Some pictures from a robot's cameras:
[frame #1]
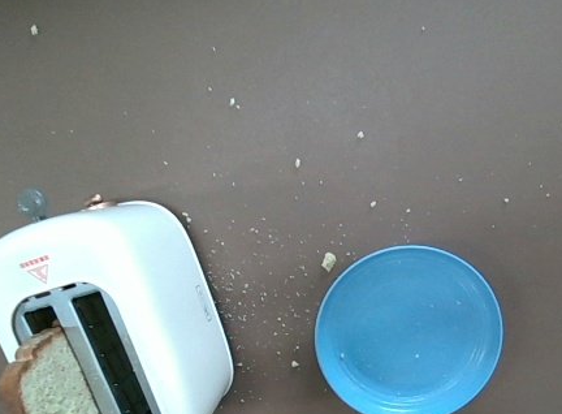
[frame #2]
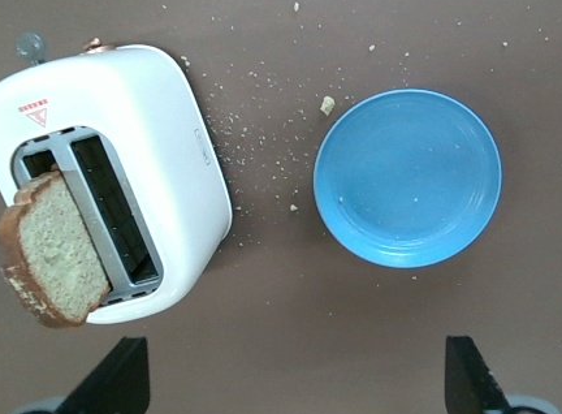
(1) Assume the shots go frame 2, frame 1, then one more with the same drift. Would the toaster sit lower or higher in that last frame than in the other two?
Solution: lower
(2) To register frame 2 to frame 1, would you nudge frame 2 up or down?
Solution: down
